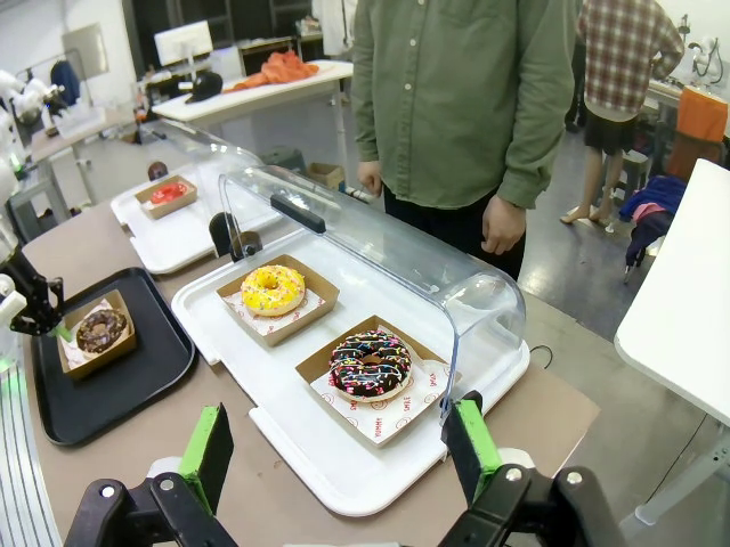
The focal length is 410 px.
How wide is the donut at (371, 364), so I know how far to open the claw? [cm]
9.1
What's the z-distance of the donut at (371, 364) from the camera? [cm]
45.6
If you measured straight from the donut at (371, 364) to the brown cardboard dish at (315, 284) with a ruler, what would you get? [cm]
19.0
